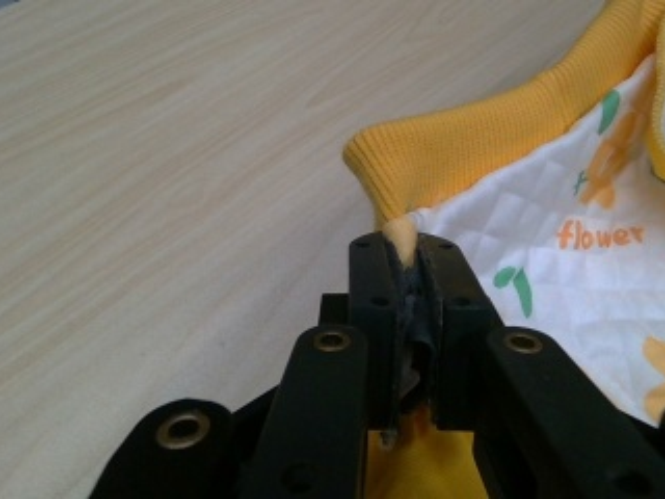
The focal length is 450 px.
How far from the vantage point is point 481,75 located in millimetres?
239

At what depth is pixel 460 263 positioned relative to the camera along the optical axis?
0.294 ft

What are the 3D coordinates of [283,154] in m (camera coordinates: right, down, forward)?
(-0.023, -0.045, 0.217)

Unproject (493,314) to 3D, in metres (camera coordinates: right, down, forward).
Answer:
(0.028, 0.011, 0.076)

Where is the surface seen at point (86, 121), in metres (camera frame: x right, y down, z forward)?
(-0.120, -0.063, 0.228)

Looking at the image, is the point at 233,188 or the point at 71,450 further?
the point at 233,188

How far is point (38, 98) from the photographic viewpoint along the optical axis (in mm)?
236

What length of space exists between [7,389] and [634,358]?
0.755 feet

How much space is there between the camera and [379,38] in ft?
0.831

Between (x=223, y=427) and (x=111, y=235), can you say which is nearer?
(x=223, y=427)

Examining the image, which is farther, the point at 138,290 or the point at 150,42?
the point at 150,42

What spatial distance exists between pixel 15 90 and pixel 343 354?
0.832ft

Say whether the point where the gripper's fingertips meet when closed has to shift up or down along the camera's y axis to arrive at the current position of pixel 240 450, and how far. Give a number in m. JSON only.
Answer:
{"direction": "down", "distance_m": 0.020}

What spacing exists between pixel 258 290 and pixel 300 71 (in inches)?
4.92

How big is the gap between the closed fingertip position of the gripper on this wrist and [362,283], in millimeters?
29

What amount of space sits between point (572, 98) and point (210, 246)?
14.6 centimetres

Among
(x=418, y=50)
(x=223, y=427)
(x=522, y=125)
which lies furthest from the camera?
(x=418, y=50)

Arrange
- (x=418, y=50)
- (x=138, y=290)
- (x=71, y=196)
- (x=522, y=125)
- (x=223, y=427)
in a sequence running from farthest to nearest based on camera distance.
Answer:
(x=418, y=50)
(x=71, y=196)
(x=138, y=290)
(x=522, y=125)
(x=223, y=427)

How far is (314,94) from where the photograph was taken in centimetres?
23.5

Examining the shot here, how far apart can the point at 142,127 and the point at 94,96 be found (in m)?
0.035

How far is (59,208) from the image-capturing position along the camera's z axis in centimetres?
20.6

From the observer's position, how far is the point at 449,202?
0.107 m

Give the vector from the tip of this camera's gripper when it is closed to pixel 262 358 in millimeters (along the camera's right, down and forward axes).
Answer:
(-43, 34, 61)

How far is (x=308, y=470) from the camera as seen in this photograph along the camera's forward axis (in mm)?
50

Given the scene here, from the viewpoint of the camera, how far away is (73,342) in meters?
0.178

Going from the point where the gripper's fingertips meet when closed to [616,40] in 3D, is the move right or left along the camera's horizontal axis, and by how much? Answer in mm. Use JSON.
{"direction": "right", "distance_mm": 56}

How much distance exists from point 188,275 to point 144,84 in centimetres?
11.5
